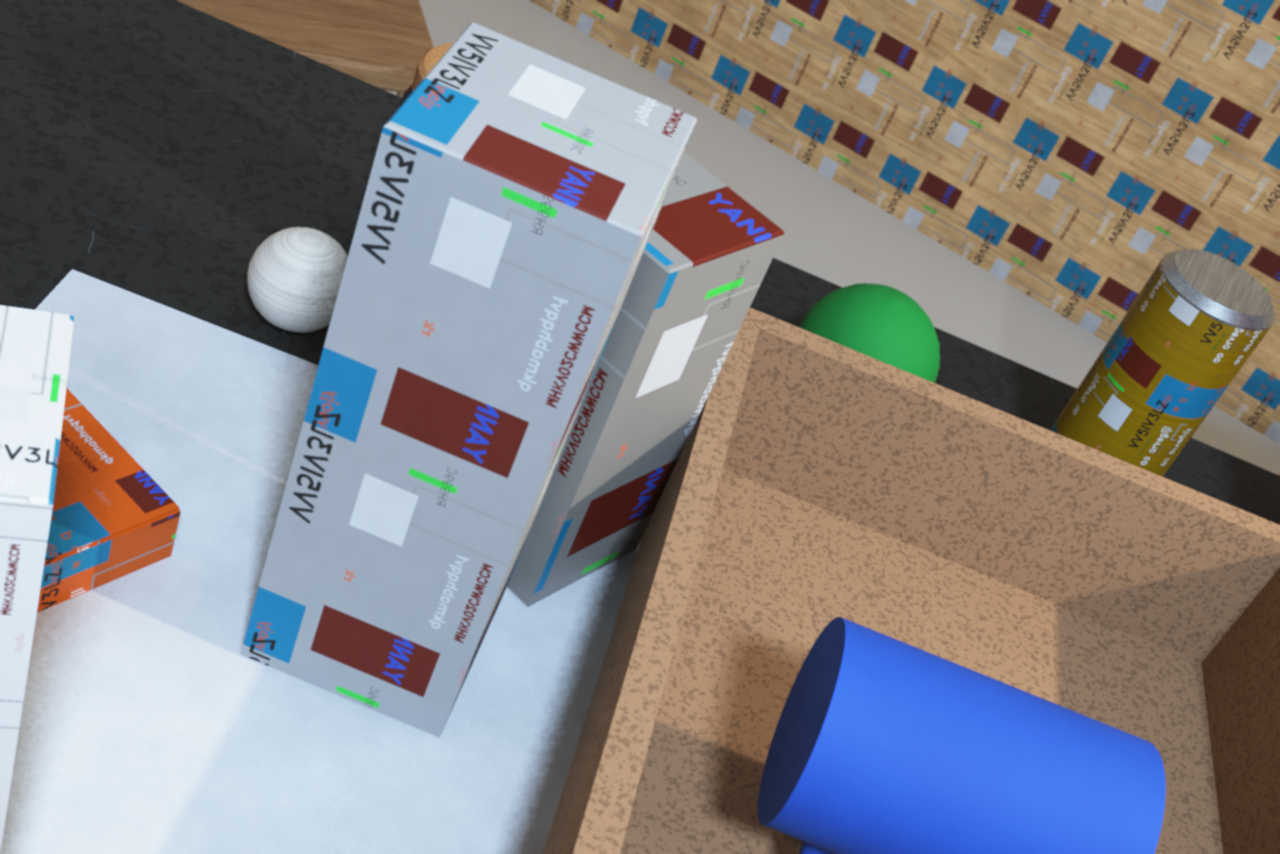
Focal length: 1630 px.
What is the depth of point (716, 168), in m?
2.859
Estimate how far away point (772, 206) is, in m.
2.823
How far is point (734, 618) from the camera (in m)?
0.627
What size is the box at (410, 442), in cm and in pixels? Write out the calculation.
Real size ≈ 21.9 cm
Edges: (312, 683), (565, 62)
Size in the image = √((565 - 312)² + (683 - 62)²) = 671 px
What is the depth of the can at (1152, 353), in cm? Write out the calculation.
Real size ≈ 5.2 cm
Edges: (1116, 330), (1219, 397)
Size in the image = √((1219 - 1116)² + (397 - 330)²) = 123 px
Depth = focal length · real size / size in the image = 1630 · 5.2 / 123 = 68.9 cm
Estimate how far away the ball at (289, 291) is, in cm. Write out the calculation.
Real size ≈ 4.1 cm
Edges: (280, 327), (307, 228)
Size in the image = √((307 - 280)² + (327 - 228)²) = 103 px
Depth = focal length · real size / size in the image = 1630 · 4.1 / 103 = 64.9 cm
